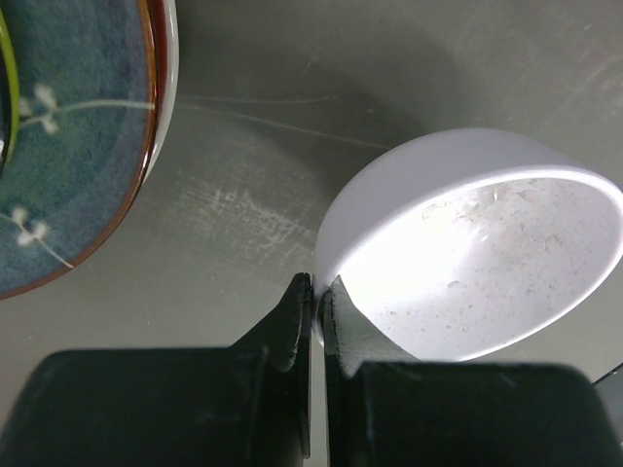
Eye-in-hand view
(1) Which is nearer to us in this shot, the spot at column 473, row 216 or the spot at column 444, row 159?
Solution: the spot at column 444, row 159
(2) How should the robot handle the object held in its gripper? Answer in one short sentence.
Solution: Keep a steady, gentle grip on its rim so it doesn't slip or crack.
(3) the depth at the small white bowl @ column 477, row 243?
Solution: 17.2 cm
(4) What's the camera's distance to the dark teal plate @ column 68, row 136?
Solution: 13.1 cm
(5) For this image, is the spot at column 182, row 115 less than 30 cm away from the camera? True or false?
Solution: true
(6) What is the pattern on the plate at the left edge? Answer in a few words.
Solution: Pale sprigs with small blossoms
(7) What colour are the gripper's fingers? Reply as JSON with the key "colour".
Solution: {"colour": "black"}
